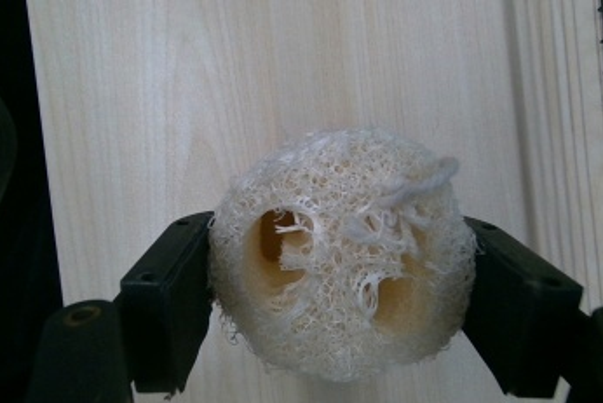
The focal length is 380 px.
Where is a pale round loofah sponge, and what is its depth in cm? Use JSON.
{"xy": [342, 239], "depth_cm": 7.0}
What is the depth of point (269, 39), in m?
0.165
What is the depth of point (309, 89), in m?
0.165
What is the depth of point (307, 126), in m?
0.165
